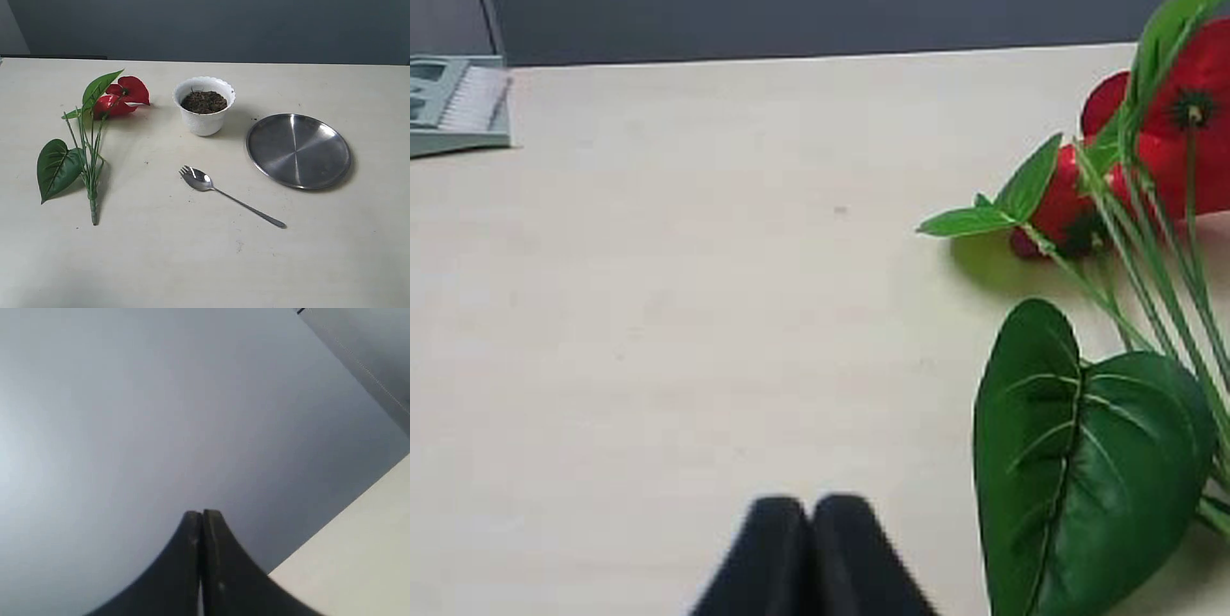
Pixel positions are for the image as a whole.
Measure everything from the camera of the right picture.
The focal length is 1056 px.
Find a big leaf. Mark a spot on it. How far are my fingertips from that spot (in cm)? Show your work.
Where the fingertips would meet: at (809, 577), depth ~ 12.0 cm
Big leaf: at (1080, 459), depth ~ 31.4 cm
Forward = object depth - fingertip depth = 31.4 - 12.0 = 19.4 cm
Right of the fingertips ~ 8.2 cm
Down from the fingertips ~ 1.7 cm
Total distance = sqrt(forward**2 + right**2 + down**2) = sqrt(19.4**2 + 8.2**2 + 1.7**2) = 21.1 cm
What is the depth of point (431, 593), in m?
0.331
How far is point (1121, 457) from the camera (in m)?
0.311
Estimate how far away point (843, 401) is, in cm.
39.4
